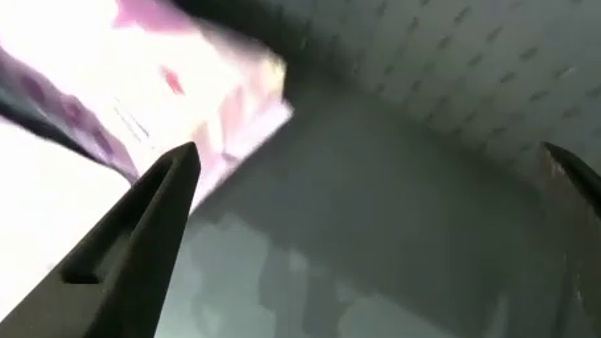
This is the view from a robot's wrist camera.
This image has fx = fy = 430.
The straight-line distance between the lilac pack at x=120, y=42 and the spot at pixel x=448, y=260 is 0.264 m.
The camera sees the lilac pack at x=120, y=42 at a depth of 0.254 m.
The offset in depth of the spot at pixel x=53, y=98 relative to the spot at pixel x=57, y=215 is 0.055 m.
The distance between the lens and the spot at pixel x=147, y=308 is 0.093 m.
